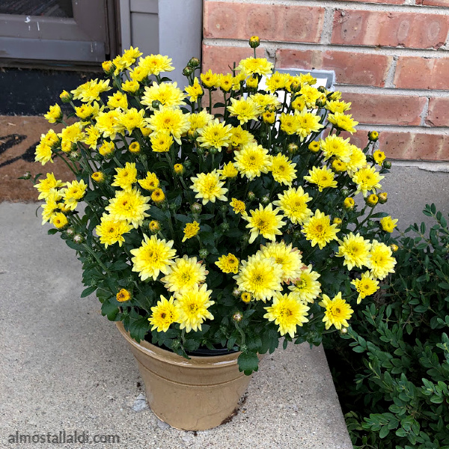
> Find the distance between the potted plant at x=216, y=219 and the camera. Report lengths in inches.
Approximately 38.5 inches.
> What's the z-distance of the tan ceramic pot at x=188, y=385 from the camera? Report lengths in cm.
Approximately 104.8 centimeters.
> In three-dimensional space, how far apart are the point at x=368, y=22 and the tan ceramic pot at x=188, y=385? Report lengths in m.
Approximately 0.710 meters.
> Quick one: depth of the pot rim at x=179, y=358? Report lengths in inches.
Approximately 39.1 inches.
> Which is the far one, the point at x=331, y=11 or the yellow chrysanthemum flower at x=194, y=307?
The point at x=331, y=11.
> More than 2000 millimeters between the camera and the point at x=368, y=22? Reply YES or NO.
NO.
